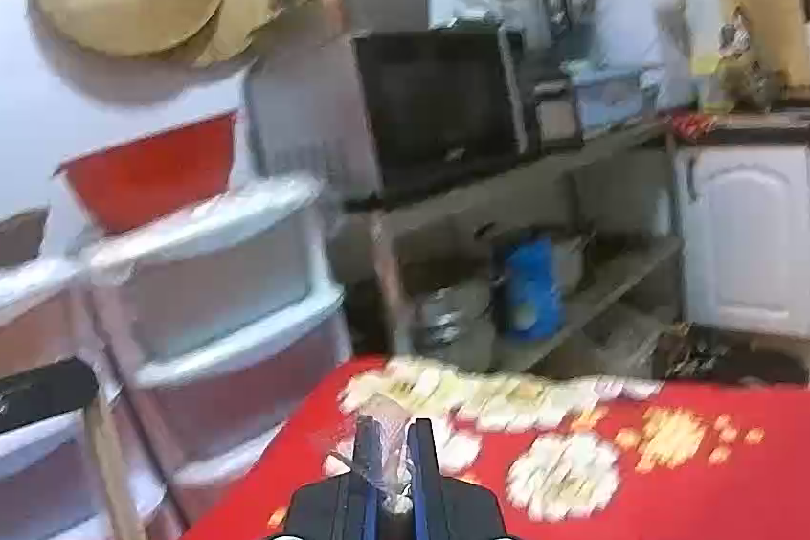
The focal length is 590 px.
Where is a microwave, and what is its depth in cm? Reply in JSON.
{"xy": [384, 114], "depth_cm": 88.6}
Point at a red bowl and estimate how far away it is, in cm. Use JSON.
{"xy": [134, 183], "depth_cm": 71.2}
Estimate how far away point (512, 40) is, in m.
1.092
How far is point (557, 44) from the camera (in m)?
1.223
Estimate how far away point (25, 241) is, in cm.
64.5
